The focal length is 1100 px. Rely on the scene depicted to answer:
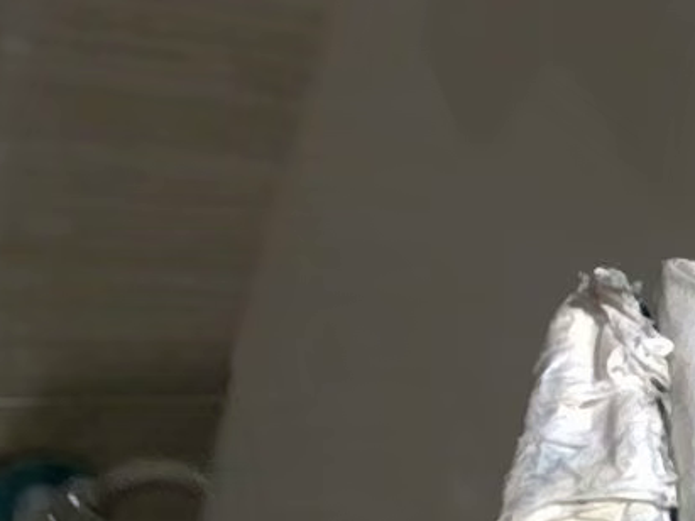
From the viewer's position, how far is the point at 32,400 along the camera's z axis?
21.10 inches

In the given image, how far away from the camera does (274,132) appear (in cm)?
43.8

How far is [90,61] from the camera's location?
41.6 cm

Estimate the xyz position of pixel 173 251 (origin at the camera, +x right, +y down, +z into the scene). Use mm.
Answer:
(-69, -3, 479)

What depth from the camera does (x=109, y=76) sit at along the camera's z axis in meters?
0.419

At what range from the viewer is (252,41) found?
1.343 ft

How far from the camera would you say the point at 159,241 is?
47.4 cm

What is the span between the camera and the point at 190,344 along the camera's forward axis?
1.702 ft

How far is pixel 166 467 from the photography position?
0.581 metres

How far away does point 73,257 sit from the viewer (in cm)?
47.9
